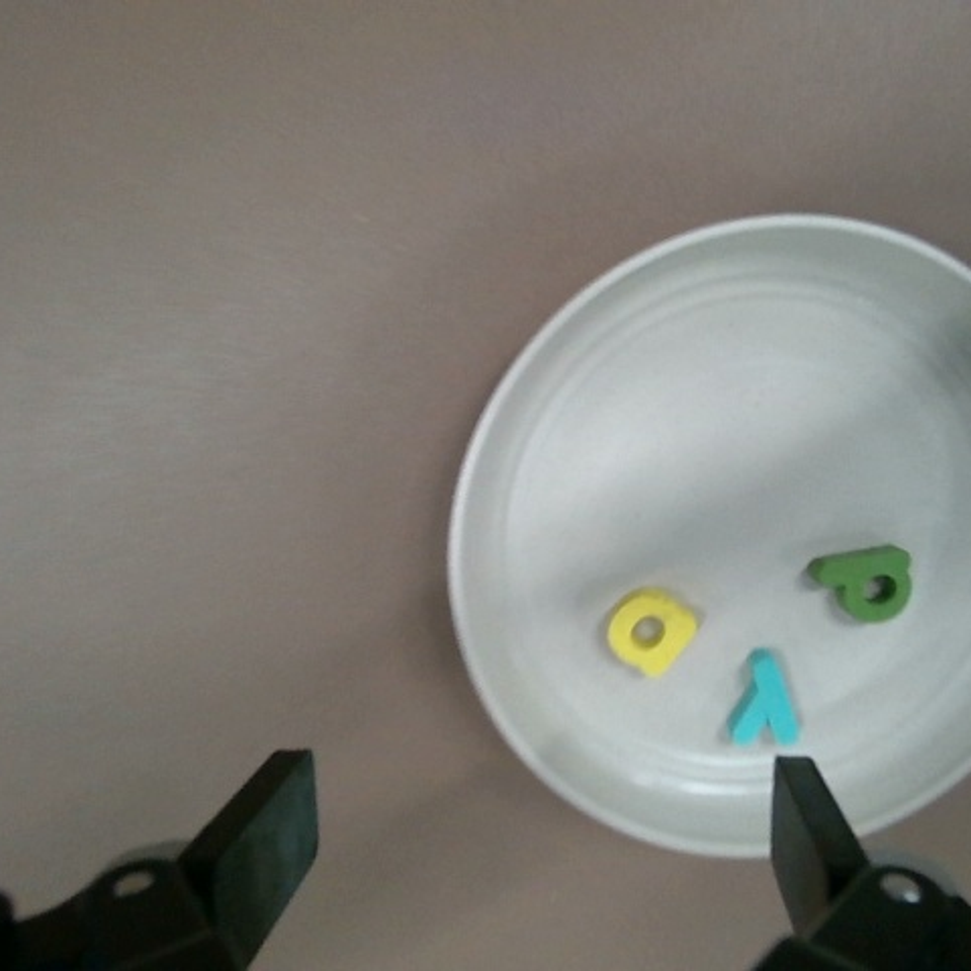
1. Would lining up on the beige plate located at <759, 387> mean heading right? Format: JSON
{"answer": true}
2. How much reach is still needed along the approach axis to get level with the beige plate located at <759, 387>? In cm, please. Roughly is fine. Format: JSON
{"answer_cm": 9}
